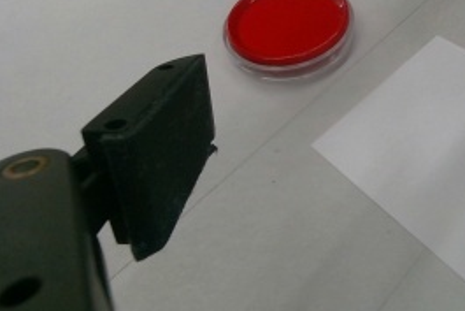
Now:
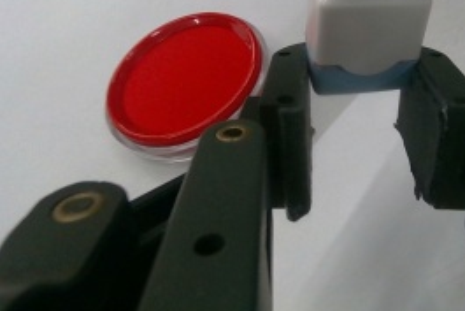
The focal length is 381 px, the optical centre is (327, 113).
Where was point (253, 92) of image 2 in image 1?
[344, 36]
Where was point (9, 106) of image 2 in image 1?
[131, 30]
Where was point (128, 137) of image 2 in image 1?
[248, 56]
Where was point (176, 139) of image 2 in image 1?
[287, 60]
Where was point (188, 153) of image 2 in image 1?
[291, 74]
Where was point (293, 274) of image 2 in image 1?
[374, 156]
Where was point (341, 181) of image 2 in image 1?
[407, 103]
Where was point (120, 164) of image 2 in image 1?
[232, 78]
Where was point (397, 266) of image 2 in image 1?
[448, 156]
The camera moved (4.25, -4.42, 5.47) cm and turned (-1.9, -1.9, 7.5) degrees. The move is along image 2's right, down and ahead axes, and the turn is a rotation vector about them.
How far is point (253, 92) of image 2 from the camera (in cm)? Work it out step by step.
In image 1: (344, 36)
Lens distortion: small
Corrected for the turn = (344, 36) rotated by (1.9, 1.9, -7.5) degrees = (346, 20)
Shift in x = 346 - 253 = 93 px
Pixels from centre = 346 - 327 = 19 px
Depth = (focal length * move right - pixels from centre * move ahead) / shift = (381 * 4.25 - 19 * 5.47) / 93 = (1619.25 - 103.93) / 93 = 1515.32 / 93 = 16.3 cm
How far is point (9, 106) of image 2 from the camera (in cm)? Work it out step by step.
In image 1: (131, 30)
Lens distortion: small
Corrected for the turn = (131, 30) rotated by (1.9, 1.9, -7.5) degrees = (136, 44)
Shift in x = 136 - 9 = 127 px
Pixels from centre = 136 - 327 = -191 px
Depth = (focal length * move right - pixels from centre * move ahead) / shift = (381 * 4.25 - (-191) * 5.47) / 127 = (1619.25 - (-1044.77)) / 127 = 2664.02 / 127 = 21.0 cm
